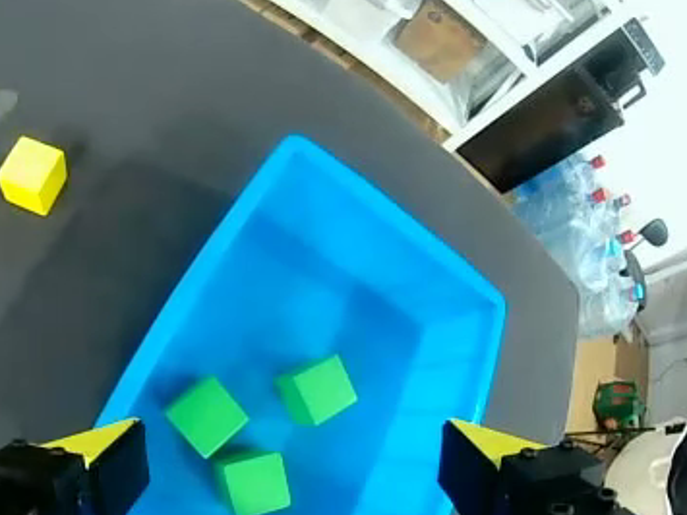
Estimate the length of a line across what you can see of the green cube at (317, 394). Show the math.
True size ≈ 3.1 cm
Endpoints: (306, 366), (328, 420)
Apparent size = √((328 - 306)² + (420 - 366)²) = 58 px
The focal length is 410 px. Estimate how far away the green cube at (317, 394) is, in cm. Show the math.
Distance from the camera = focal length · true size / apparent size = 410 · 3.1 / 58 = 21.9 cm
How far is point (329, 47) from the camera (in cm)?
136.4
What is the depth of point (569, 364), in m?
0.380
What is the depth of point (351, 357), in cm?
25.7
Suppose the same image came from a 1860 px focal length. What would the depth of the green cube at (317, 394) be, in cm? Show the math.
Distance from the camera = focal length · true size / apparent size = 1860 · 3.1 / 58 = 99.4 cm
